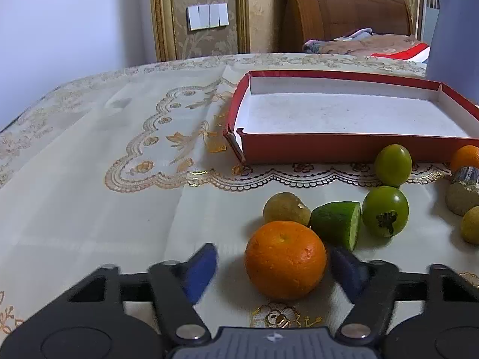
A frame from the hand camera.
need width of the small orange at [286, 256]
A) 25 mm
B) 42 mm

B)

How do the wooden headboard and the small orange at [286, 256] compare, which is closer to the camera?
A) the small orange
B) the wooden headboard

A)

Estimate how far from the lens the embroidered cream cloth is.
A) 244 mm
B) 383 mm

A)

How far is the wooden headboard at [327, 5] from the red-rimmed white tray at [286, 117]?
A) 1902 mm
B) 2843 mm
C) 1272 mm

C)

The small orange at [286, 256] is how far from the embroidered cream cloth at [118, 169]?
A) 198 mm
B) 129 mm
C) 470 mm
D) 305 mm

A)

